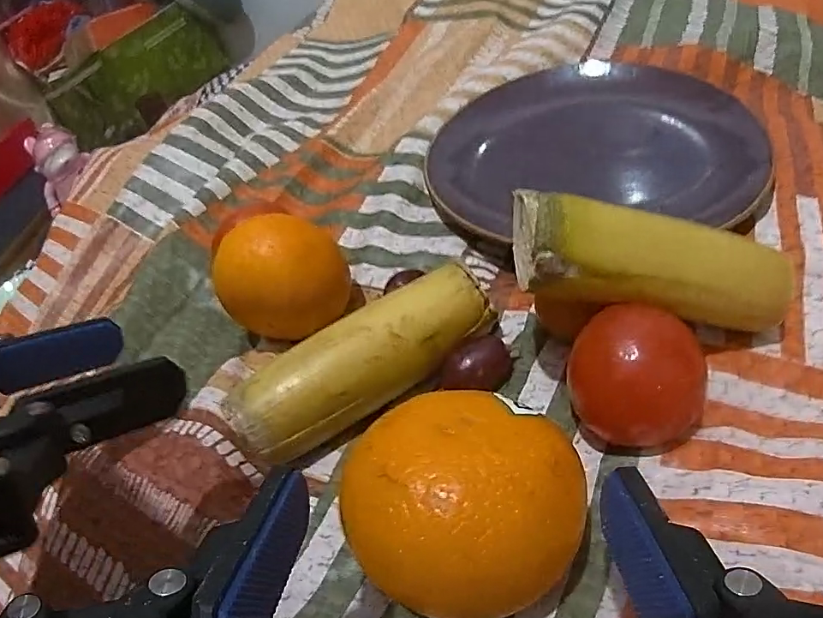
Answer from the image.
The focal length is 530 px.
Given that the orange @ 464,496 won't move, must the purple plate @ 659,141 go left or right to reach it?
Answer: left
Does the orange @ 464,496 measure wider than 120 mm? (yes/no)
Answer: No.
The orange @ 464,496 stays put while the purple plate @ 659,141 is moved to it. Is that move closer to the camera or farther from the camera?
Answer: closer
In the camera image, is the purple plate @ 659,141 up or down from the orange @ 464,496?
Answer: up
